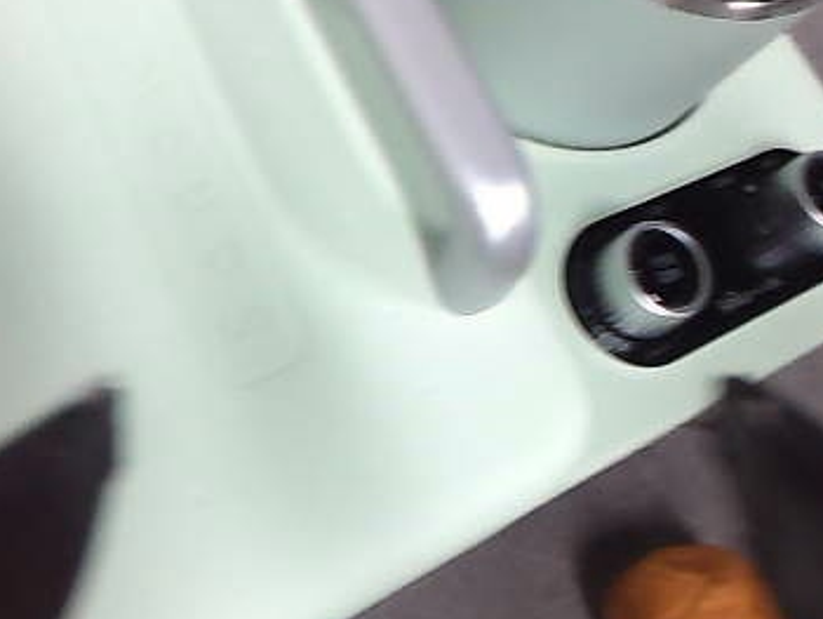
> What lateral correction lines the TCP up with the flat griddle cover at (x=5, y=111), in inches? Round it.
left: 4 inches
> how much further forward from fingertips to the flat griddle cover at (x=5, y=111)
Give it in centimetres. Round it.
about 15 centimetres
